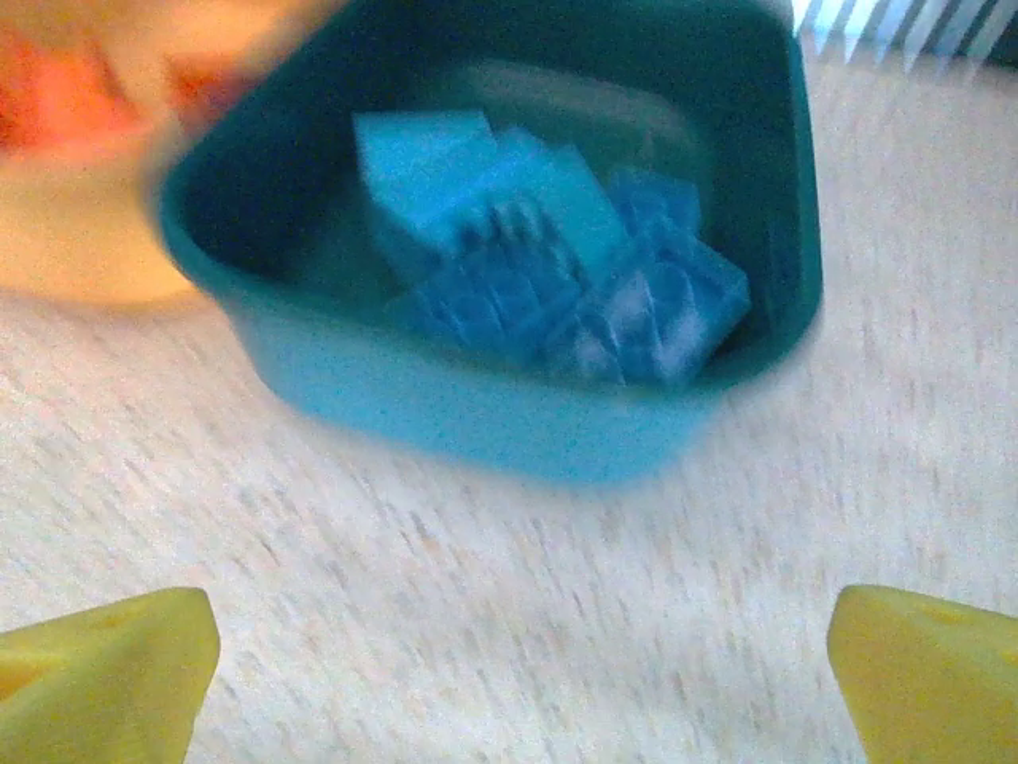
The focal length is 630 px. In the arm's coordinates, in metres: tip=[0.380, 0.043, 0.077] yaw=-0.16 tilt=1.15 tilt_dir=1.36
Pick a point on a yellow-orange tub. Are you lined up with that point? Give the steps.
Yellow-orange tub: pixel (72, 239)
Where the gripper would land if lowered straight down: (494, 717)
Offset right in the image ~ -0.122 m
Offset up in the image ~ 0.110 m
Image right, in the arm's axes = (cos(yaw), sin(yaw)) = (cos(-0.16), sin(-0.16)) = (0.987, -0.159)
Image up, in the arm's axes = (-sin(yaw), cos(yaw)) = (0.159, 0.987)
Move = offset right * image right + offset up * image up = -0.122 * (0.987, -0.159) + 0.110 * (0.159, 0.987) = (-0.103, 0.128) m
Goal = tip + move = (0.380, 0.043) + (-0.103, 0.128) = (0.277, 0.171) m
Length of the move = sqrt((-0.103)**2 + 0.128**2) = 0.164 m
Lined up (within 0.02 m)? 0.164 >= 0.02, so no
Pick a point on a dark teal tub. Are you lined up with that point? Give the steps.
Dark teal tub: pixel (479, 420)
Where the gripper would land if lowered straight down: (494, 717)
Offset right in the image ~ -0.007 m
Offset up in the image ~ 0.055 m
Image right, in the arm's axes = (cos(yaw), sin(yaw)) = (cos(-0.16), sin(-0.16)) = (0.987, -0.159)
Image up, in the arm's axes = (-sin(yaw), cos(yaw)) = (0.159, 0.987)
Move = offset right * image right + offset up * image up = -0.007 * (0.987, -0.159) + 0.055 * (0.159, 0.987) = (0.002, 0.055) m
Goal = tip + move = (0.380, 0.043) + (0.002, 0.055) = (0.382, 0.098) m
Length of the move = sqrt(0.002**2 + 0.055**2) = 0.055 m
Lined up (within 0.02 m)? 0.055 >= 0.02, so no
